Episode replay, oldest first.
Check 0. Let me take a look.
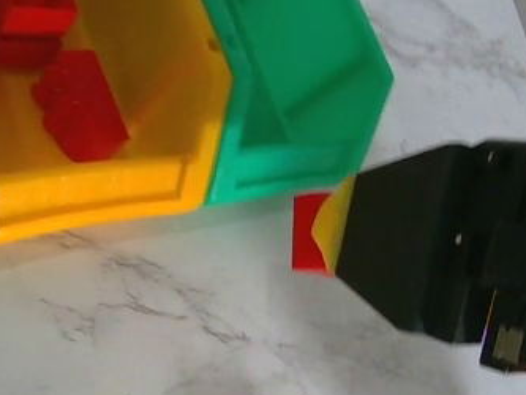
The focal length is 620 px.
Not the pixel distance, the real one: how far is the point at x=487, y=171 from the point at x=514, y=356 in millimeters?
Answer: 54
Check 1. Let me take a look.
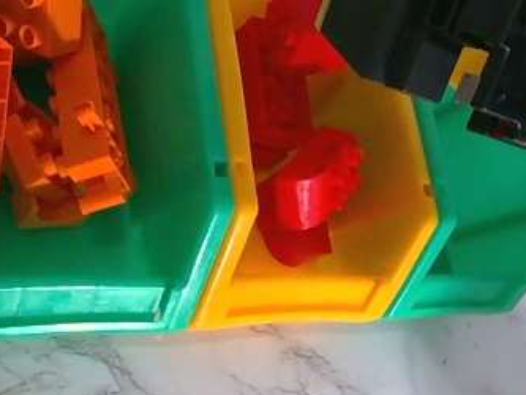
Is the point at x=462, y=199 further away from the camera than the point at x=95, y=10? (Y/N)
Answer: Y
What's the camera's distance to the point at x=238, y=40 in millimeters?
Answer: 326
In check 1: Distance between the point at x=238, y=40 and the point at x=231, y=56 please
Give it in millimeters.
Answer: 63
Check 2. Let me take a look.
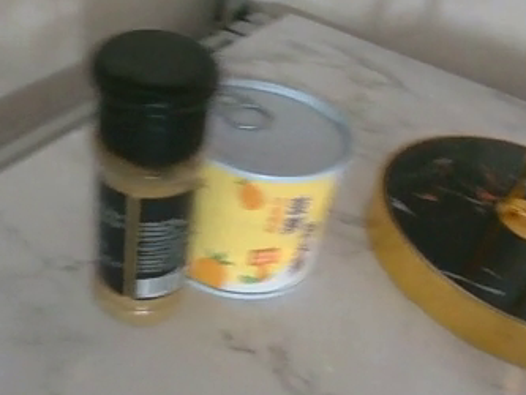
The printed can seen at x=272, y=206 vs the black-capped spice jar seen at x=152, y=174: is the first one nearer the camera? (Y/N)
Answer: N
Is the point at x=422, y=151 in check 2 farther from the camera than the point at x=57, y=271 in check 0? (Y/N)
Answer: Y
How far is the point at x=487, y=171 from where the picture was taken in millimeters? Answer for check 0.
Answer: 192
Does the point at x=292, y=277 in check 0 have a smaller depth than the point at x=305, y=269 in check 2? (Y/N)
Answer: N
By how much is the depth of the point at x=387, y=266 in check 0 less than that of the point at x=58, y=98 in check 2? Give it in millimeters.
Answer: 217
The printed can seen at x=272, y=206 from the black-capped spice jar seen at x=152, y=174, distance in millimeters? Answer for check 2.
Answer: 56
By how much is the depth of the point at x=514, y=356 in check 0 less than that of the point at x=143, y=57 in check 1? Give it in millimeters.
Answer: 125
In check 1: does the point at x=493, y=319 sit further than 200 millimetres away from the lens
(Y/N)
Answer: Y
